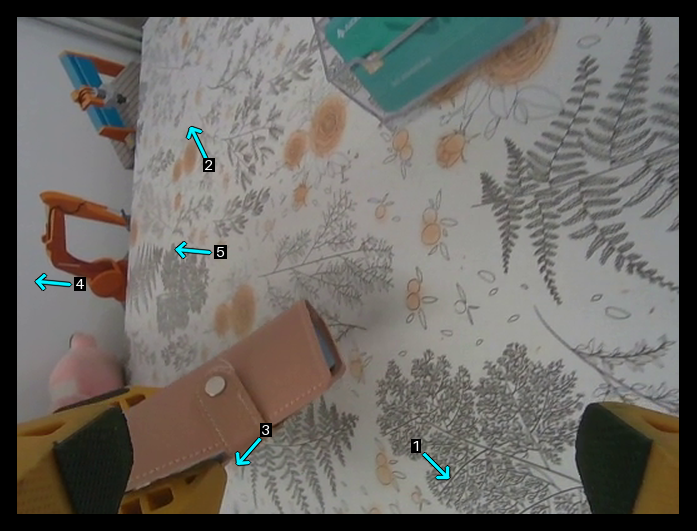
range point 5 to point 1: 16 inches
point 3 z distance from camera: 16 inches
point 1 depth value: 9 inches
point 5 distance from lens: 22 inches
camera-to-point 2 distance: 22 inches
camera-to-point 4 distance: 28 inches
